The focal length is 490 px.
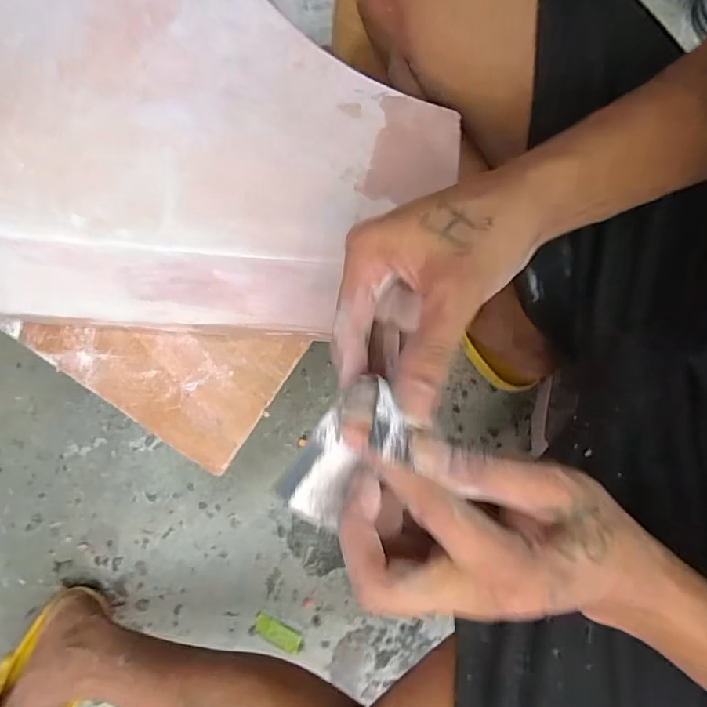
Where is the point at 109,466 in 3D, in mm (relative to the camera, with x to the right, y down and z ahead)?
(-346, 161, 696)

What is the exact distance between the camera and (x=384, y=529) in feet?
0.77

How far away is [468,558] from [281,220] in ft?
0.78

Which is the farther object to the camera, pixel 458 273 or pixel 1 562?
pixel 1 562

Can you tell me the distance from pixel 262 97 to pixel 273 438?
46.0 centimetres

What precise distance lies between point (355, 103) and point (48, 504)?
2.206 feet

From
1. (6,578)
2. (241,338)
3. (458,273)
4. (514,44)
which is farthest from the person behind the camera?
(6,578)

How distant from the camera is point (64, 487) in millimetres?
694

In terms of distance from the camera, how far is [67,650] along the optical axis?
0.55 metres

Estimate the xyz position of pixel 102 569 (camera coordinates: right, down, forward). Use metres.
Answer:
(-0.339, 0.292, 0.663)

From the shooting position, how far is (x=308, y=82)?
0.35m

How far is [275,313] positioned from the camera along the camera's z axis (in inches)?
14.85

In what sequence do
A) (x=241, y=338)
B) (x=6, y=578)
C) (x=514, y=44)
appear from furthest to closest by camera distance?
(x=6, y=578) > (x=241, y=338) > (x=514, y=44)

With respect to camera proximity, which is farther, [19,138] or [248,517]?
[248,517]

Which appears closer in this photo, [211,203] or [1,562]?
[211,203]

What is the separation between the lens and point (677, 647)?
0.24 metres

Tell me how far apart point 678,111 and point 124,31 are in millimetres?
371

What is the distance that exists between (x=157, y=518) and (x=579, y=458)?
0.56 metres

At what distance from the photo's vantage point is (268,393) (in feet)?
1.46

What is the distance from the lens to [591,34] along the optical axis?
341 millimetres

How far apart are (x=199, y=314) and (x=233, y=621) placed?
17.94 inches

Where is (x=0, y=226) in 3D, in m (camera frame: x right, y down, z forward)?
(-0.239, -0.086, 0.332)

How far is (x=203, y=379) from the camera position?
0.45m
